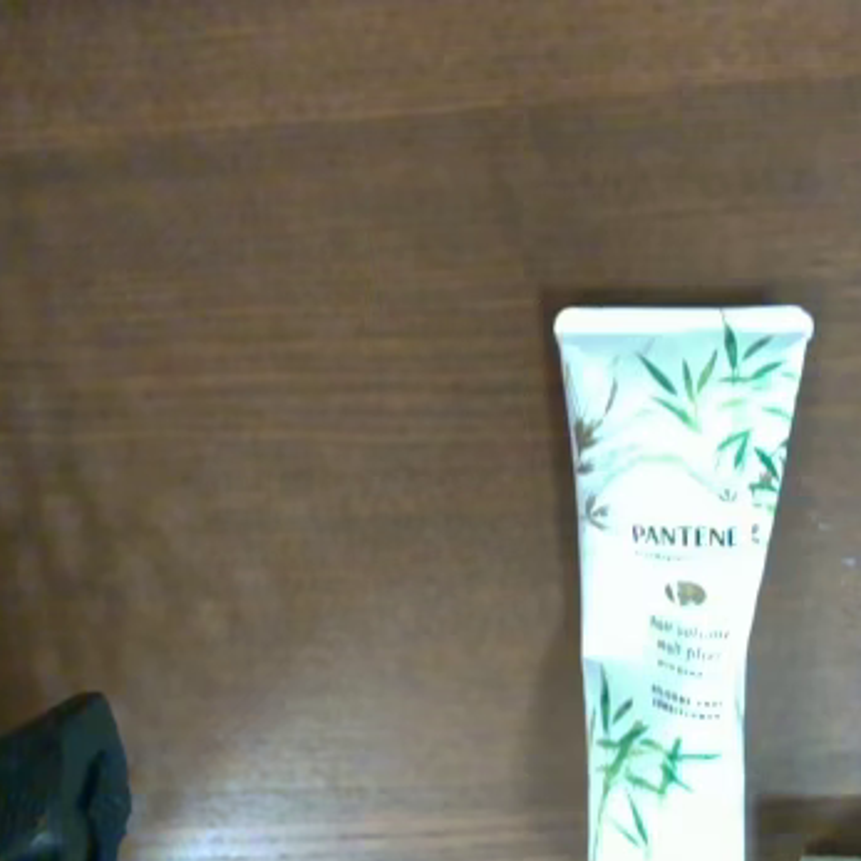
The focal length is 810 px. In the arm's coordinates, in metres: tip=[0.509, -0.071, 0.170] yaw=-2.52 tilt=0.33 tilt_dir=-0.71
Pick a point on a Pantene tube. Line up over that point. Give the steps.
Pantene tube: pixel (681, 375)
Going straight down, the gripper lands at: (565, 478)
Error right in the image: about 0.034 m
Error up in the image: about 0.036 m
Image right, in the arm's axes = (cos(yaw), sin(yaw)) = (cos(-2.52), sin(-2.52)) = (-0.813, -0.582)
Image up, in the arm's axes = (-sin(yaw), cos(yaw)) = (0.582, -0.813)
Move = error right * image right + error up * image up = 0.034 * (-0.813, -0.582) + 0.036 * (0.582, -0.813) = (-0.007, -0.049) m
Target = tip + move = (0.509, -0.071) + (-0.007, -0.049) = (0.502, -0.120) m
Distance to move = sqrt((-0.007)^2 + (-0.049)^2) = 0.049 m
Lined up before moving (within 0.02 m)? 0.049 >= 0.02, so no
